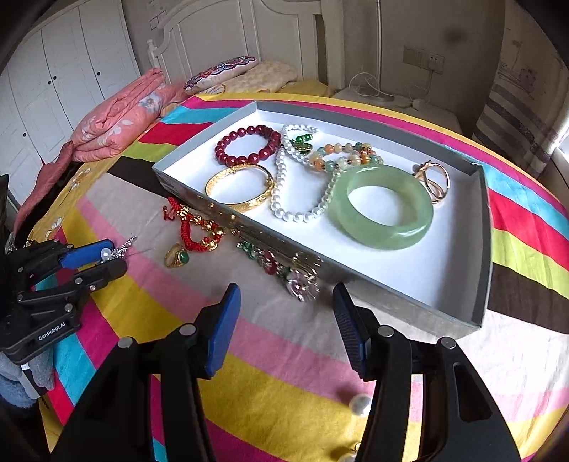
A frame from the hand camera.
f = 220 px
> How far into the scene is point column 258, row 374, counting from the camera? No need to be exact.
Roughly 104 mm.
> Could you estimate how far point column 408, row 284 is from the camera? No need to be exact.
Roughly 123 mm.
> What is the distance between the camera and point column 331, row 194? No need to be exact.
Roughly 165 mm.
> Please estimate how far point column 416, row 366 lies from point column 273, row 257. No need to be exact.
Roughly 100 mm.
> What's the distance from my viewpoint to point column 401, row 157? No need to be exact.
Roughly 198 mm.
